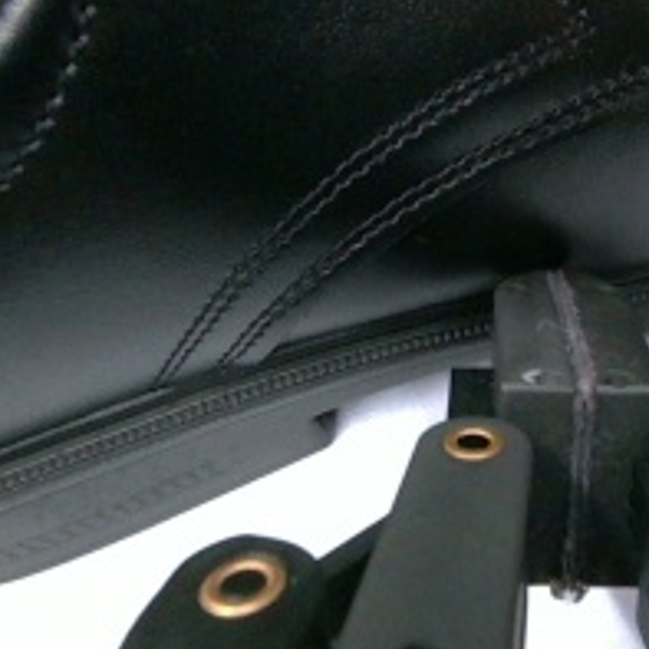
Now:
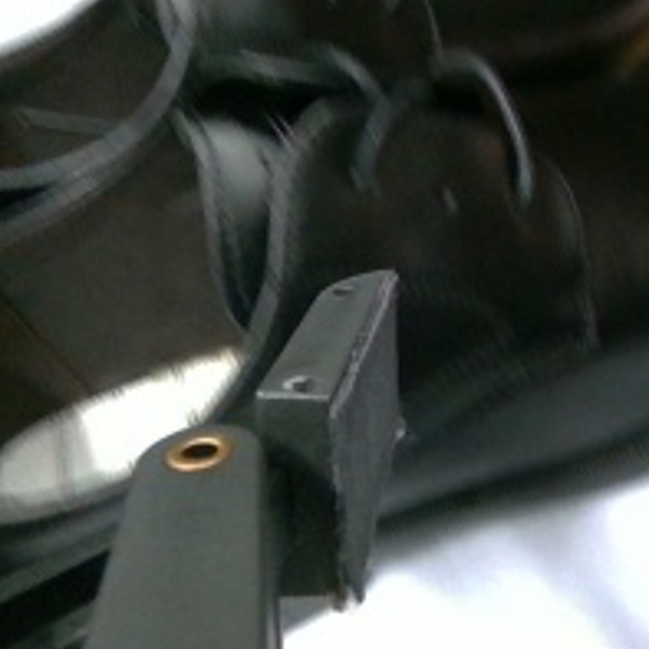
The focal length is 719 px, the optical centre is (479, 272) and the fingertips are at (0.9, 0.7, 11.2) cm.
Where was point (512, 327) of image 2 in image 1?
[593, 27]
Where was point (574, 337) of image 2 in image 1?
out of view
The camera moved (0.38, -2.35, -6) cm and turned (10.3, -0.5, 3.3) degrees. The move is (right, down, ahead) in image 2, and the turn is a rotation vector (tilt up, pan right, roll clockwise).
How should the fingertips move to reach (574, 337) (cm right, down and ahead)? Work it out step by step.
Same point in image 1: out of view, so can't triangulate
Depth by eye ≈ 15.7 cm
Right of the camera = (x - centre x) × depth / focal length = (574 - 479) × 15.7 / 719 = 2.1 cm
Down from the camera = (y - centre y) × depth / focal length = (337 - 272) × 15.7 / 719 = 1.4 cm
From the fingertips = (right, down, depth) - fingertips = (2.1, 1.4, 15.7) - (0.9, 0.7, 11.2) = (1.2, 0.7, 4.5) cm
Between the fingers? no
